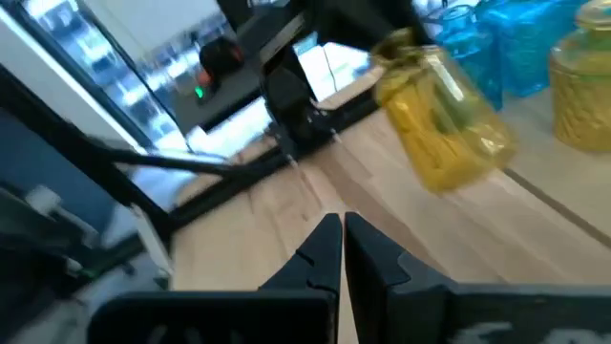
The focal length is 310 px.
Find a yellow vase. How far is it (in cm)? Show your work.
Pixel: (456, 139)
Opposite edges: (396, 33), (477, 178)
Apparent span = sqrt((477 - 396)^2 + (178 - 33)^2) = 166 px
True span: about 11.2 cm
Depth = focal length * true span / apparent span = 310 * 11.2 / 166 = 20.9 cm
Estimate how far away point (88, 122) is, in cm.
306.7
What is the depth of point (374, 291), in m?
0.066
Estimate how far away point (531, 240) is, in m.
0.356
